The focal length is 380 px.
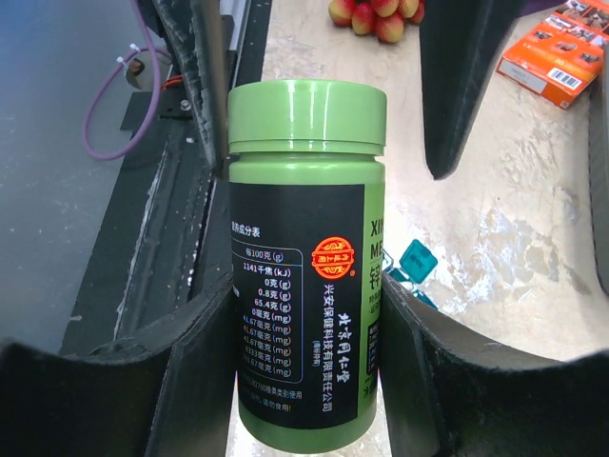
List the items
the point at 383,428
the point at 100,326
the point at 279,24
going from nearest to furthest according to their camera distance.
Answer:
the point at 383,428
the point at 100,326
the point at 279,24

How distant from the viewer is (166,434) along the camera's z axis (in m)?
0.07

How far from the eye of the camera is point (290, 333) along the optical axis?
0.10 meters

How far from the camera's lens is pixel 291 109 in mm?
94

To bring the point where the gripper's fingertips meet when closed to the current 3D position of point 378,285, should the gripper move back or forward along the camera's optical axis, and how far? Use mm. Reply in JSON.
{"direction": "back", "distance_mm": 33}

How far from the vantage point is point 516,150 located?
0.42 meters

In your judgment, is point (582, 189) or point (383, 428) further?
point (582, 189)

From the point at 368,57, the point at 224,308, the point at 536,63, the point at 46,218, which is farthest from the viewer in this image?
the point at 368,57

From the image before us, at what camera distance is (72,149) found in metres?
0.45

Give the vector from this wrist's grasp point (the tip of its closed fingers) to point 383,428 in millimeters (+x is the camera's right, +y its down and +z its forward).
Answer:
(60, 141, 154)

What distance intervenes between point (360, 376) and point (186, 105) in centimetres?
44.2

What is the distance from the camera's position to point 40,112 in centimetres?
48.3

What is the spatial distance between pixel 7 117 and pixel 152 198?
0.839 feet

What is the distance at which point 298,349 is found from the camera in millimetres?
106

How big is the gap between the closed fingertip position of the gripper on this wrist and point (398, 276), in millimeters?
210

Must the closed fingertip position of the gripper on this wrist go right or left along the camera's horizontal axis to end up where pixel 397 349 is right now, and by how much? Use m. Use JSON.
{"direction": "right", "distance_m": 0.026}

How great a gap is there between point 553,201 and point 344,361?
1.232 feet

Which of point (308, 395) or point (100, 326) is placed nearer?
point (308, 395)

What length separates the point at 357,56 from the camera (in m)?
0.51

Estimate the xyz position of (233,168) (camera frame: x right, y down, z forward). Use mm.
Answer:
(-22, -19, 106)

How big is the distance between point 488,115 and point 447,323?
16.79 inches

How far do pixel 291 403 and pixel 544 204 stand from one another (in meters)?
0.38

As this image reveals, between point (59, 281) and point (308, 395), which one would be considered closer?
point (308, 395)

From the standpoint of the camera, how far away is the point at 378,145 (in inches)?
4.17

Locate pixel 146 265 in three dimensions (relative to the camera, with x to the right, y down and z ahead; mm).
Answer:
(-168, 31, 378)

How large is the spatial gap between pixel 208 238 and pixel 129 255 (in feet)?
0.27

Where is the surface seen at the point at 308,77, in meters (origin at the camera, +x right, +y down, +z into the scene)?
(-0.004, -0.207, 0.494)
